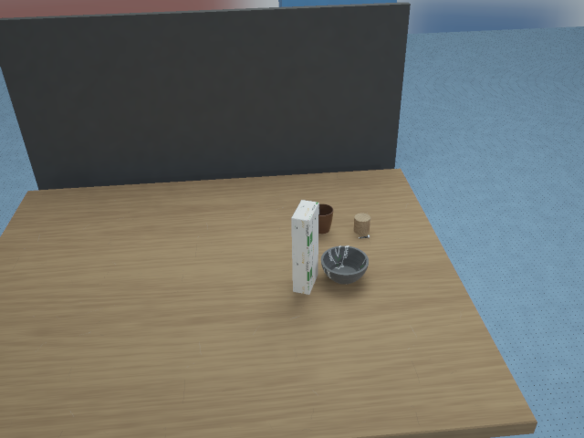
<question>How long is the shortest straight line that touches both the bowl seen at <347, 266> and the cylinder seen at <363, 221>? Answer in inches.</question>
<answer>~4.0 inches.</answer>
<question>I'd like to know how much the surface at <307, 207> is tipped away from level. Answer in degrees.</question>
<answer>~0 degrees.</answer>
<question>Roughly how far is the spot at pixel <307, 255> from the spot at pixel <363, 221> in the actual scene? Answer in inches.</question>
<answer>~9.3 inches.</answer>
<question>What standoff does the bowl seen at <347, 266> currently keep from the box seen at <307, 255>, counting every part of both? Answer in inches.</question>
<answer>~0.2 inches.</answer>
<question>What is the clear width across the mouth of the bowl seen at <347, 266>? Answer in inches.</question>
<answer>~3.3 inches.</answer>
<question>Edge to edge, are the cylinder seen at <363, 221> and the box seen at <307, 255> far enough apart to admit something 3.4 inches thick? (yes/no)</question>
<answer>Yes.</answer>
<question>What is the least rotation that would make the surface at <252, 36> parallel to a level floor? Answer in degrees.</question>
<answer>~90 degrees.</answer>
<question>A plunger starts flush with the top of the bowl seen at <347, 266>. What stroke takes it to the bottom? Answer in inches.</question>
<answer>~1.4 inches.</answer>
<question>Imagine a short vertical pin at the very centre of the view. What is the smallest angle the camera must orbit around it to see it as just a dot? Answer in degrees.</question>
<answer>~57 degrees.</answer>
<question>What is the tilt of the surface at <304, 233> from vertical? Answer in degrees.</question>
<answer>~0 degrees.</answer>
